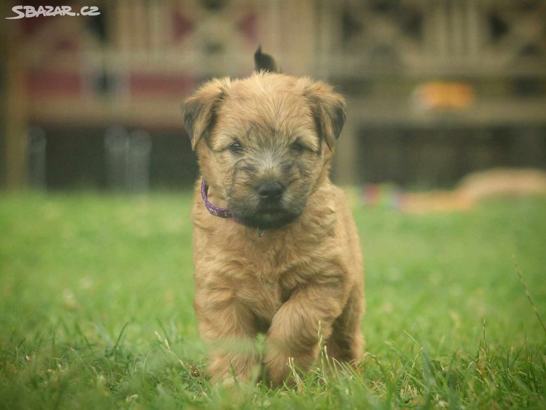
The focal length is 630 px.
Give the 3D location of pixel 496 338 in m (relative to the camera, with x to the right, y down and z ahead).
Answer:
(1.15, 0.69, 3.25)

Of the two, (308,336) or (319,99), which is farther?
(319,99)

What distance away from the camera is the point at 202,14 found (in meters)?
11.9

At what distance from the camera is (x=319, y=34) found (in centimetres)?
1241

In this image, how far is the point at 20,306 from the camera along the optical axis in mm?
4086

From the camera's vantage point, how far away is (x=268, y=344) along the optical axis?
8.33 feet

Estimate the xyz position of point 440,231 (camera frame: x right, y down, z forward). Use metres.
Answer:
(2.05, 0.32, 7.73)

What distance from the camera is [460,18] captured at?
1210cm

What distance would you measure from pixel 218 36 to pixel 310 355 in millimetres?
10216

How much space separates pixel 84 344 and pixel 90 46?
32.9 feet

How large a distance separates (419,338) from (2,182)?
10686 millimetres

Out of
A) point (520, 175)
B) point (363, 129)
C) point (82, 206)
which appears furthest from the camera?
point (363, 129)

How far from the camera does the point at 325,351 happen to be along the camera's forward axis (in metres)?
2.51

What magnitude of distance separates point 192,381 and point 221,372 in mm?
121

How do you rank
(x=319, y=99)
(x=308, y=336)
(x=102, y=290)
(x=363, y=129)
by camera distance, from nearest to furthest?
(x=308, y=336) < (x=319, y=99) < (x=102, y=290) < (x=363, y=129)

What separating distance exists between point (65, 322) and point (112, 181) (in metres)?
9.98

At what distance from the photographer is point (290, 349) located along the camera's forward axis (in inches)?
98.7

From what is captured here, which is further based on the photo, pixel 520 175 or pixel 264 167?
pixel 520 175

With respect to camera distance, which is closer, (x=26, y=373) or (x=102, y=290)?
(x=26, y=373)

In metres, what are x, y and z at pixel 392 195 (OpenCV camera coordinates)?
(1.94, -0.15, 10.20)

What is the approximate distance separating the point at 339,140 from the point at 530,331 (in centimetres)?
872

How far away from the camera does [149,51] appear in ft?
38.5

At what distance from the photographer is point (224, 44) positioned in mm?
12344
